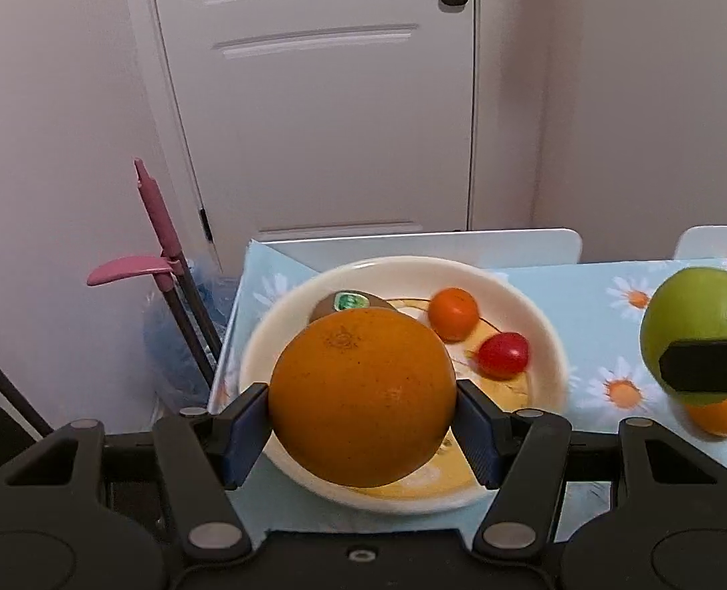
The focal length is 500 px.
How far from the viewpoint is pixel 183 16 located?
1011 mm

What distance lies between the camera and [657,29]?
599 mm

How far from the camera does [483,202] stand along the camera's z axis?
138.4 centimetres

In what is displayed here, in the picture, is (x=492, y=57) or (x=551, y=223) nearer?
(x=492, y=57)

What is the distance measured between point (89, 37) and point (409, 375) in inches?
41.75

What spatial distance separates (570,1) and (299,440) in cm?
112.8

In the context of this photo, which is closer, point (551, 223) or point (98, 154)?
point (98, 154)

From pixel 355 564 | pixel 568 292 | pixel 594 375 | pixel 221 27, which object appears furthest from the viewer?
pixel 221 27

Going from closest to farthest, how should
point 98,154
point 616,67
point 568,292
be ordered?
point 568,292 → point 616,67 → point 98,154

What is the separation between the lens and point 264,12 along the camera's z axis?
102.2cm

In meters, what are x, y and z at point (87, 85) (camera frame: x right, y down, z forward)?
(-0.565, -0.423, 0.844)

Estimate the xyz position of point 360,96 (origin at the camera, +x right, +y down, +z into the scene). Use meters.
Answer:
(-0.008, -0.492, 1.171)

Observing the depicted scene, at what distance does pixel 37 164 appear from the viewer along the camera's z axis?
705 millimetres

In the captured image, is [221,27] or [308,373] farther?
[221,27]

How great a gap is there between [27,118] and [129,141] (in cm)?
39.7

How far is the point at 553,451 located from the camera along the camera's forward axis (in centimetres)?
8.5

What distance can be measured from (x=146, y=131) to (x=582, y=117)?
41.05 inches

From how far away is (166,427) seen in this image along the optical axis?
0.321 feet

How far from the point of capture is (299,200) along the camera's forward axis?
137.3 cm

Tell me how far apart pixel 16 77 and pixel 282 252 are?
63.6 centimetres

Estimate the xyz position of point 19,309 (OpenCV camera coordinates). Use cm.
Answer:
(-54.9, 2.7, 66.1)

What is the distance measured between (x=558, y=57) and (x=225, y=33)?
801 mm

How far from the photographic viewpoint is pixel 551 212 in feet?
4.07
